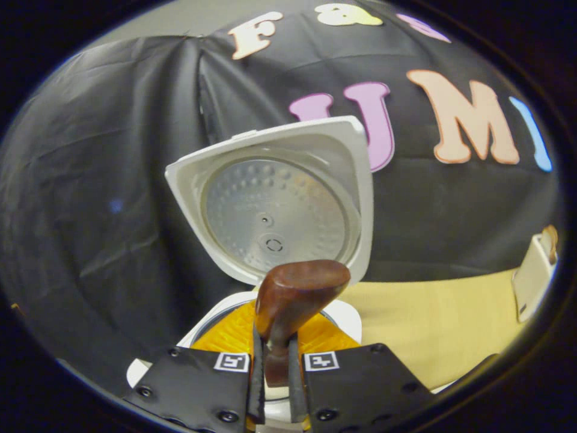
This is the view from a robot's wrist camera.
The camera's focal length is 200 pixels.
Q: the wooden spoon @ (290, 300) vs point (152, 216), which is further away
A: My answer is point (152, 216).
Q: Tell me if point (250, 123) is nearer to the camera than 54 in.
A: Yes.
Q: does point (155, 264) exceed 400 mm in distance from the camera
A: Yes.
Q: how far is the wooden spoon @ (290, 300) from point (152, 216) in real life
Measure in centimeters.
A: Best guess: 70.5 cm.
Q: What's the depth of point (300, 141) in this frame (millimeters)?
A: About 146 mm.
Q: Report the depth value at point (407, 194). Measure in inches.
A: It's 19.4 in away.
